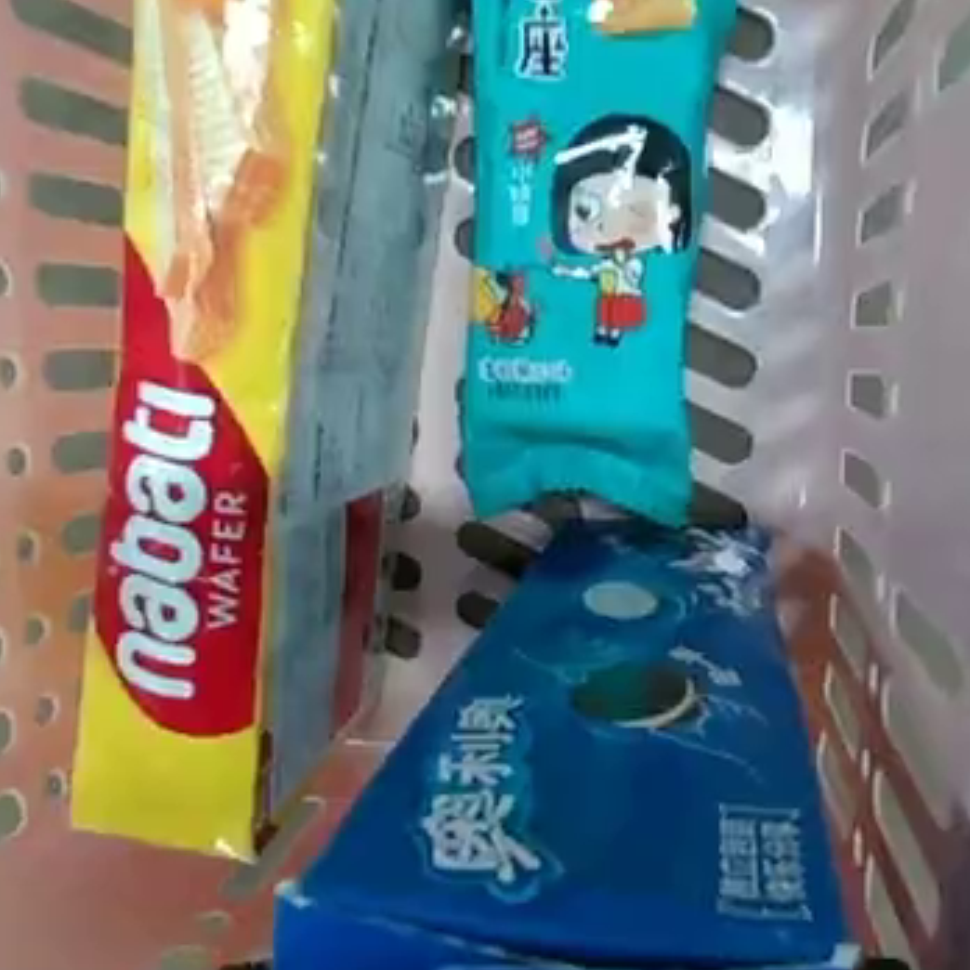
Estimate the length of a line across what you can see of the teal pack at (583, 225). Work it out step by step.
Real size ≈ 4.7 cm
Opposite edges: (472, 225), (701, 225)
Size in the image = 701 − 472 = 229 px
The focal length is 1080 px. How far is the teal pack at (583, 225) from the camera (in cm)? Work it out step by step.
Distance from the camera = focal length × real size ÷ size in the image = 1080 × 4.7 ÷ 229 = 22.2 cm
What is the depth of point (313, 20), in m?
0.163
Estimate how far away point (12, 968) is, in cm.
19.4
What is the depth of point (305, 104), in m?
0.167
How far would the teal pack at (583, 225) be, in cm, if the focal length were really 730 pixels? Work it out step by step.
Distance from the camera = focal length × real size ÷ size in the image = 730 × 4.7 ÷ 229 = 15.0 cm
